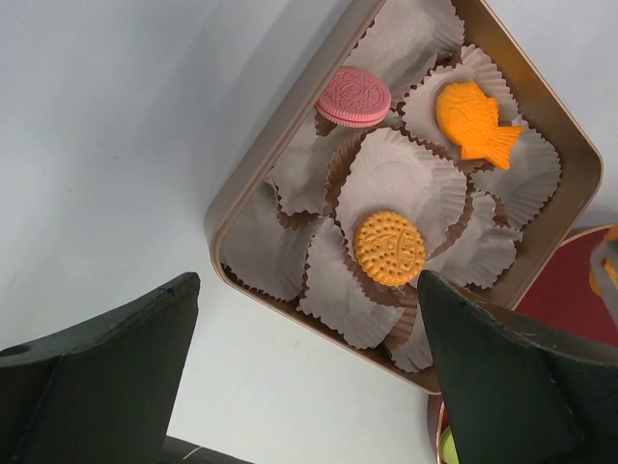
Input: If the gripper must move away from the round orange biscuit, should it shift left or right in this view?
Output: left
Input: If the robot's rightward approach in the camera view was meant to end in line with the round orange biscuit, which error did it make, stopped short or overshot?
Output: stopped short
